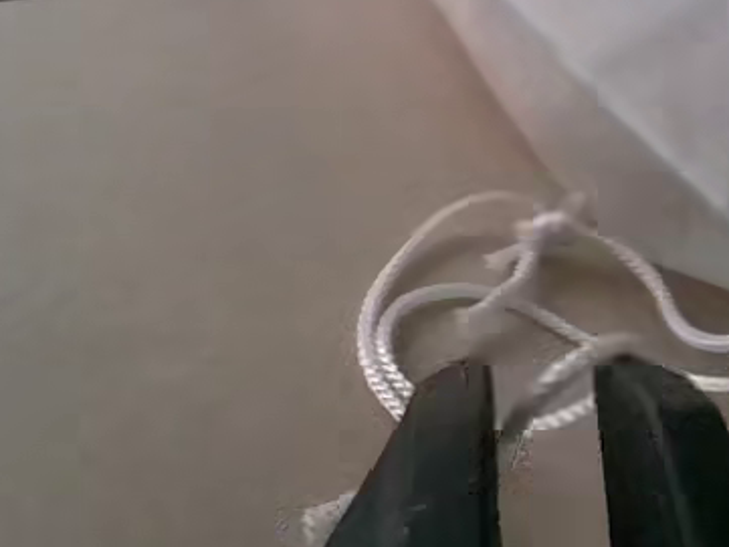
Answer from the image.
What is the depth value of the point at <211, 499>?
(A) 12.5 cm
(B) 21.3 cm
A

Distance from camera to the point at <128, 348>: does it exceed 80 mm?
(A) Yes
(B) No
A

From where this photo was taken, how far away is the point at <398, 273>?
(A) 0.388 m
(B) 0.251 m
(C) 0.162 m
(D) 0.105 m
C

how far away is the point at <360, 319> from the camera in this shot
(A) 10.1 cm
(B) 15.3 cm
B

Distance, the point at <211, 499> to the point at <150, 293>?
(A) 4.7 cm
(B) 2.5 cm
A

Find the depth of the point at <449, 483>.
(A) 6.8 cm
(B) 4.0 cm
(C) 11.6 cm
A

